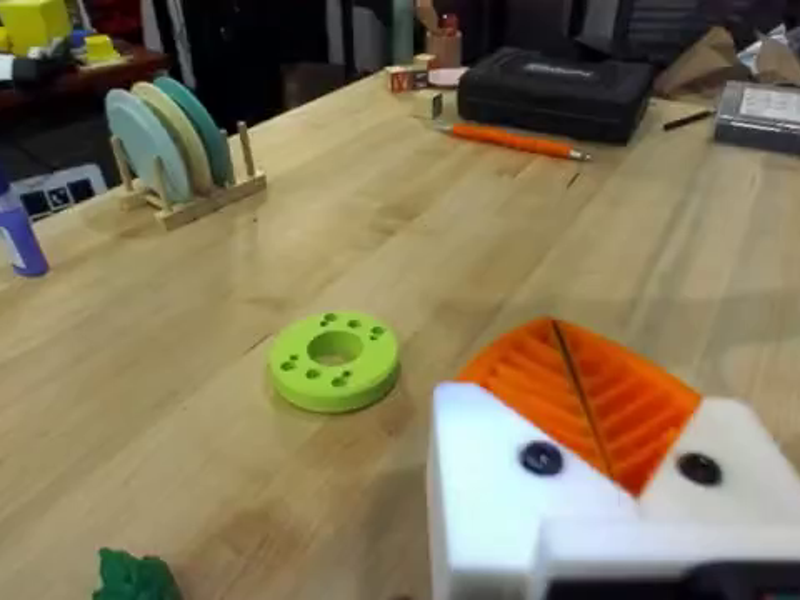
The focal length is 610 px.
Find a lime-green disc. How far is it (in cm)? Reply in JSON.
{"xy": [334, 352], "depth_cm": 43.5}
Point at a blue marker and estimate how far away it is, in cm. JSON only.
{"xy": [4, 202], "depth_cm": 48.9}
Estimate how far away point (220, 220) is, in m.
0.60
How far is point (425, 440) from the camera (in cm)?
37.4
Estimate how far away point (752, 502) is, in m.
0.11
